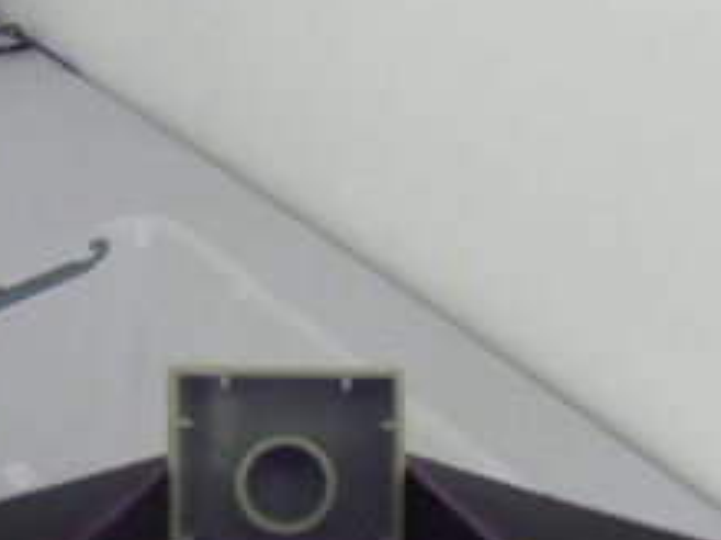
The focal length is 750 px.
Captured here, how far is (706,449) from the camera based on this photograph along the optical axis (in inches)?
22.07

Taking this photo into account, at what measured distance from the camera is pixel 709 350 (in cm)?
53.5

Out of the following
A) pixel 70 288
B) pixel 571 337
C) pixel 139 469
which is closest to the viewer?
pixel 139 469

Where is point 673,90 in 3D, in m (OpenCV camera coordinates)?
(0.223, -0.126, 0.488)

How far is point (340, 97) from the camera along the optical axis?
656 millimetres

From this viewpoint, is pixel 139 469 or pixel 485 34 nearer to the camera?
pixel 139 469

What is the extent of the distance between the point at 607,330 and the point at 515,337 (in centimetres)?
8.6

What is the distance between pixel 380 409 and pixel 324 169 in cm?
61.3

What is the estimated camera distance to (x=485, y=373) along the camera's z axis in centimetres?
61.5

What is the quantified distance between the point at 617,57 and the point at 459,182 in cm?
17.4

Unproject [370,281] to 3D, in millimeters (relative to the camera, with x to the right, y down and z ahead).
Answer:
(9, 10, 672)

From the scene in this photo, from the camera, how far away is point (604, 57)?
20.04 inches

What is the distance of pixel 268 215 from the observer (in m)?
0.72

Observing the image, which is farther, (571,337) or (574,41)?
(571,337)

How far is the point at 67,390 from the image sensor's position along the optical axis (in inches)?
14.58

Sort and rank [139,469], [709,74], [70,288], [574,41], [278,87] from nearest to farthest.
[139,469]
[70,288]
[709,74]
[574,41]
[278,87]

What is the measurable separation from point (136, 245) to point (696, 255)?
1.295ft

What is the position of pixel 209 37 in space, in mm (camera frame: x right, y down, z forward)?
(-150, -235, 721)

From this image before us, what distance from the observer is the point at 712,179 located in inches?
19.37

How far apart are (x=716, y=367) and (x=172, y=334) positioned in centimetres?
41.0

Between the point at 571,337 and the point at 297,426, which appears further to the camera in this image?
the point at 571,337

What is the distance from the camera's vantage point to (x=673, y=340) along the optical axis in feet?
1.81

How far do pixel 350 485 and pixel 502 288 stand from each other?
549 mm
